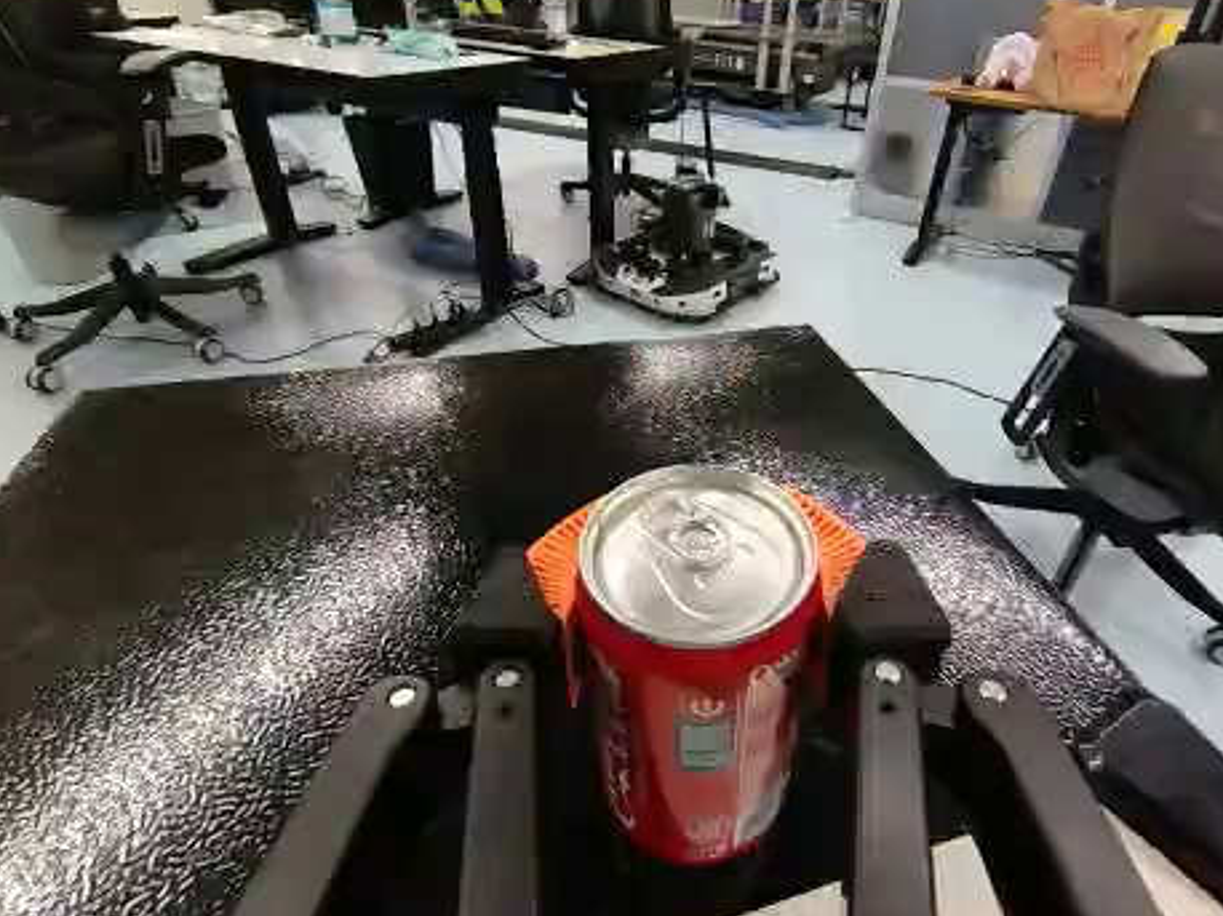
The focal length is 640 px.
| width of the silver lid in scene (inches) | 2 |
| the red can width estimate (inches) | 2 |
